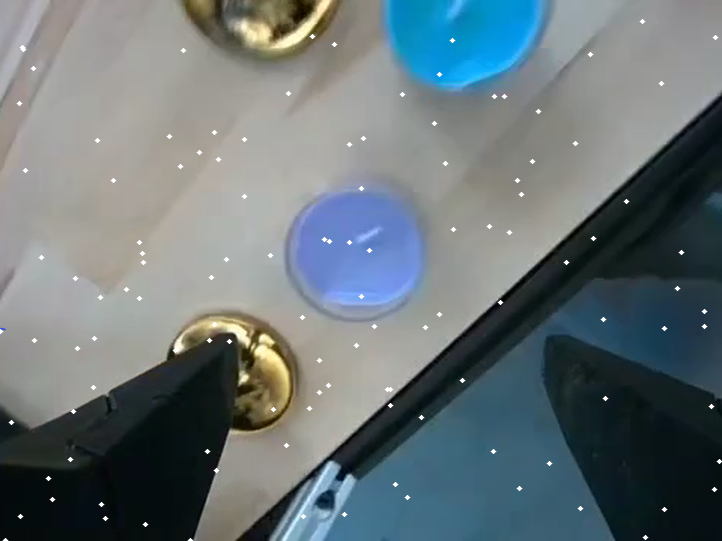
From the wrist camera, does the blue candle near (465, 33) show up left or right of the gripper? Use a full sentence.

Relative to the gripper, the blue candle near (465, 33) is on the right.

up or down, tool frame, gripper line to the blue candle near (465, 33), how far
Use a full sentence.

In end-effector coordinates, the vertical delta from the gripper's pointing axis to the blue candle near (465, 33) is 7.5 cm up.

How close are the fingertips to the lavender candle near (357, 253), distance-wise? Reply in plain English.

Straight-line range from the fingertips to the lavender candle near (357, 253): 8.0 cm.

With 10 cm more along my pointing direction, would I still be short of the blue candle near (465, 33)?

nope

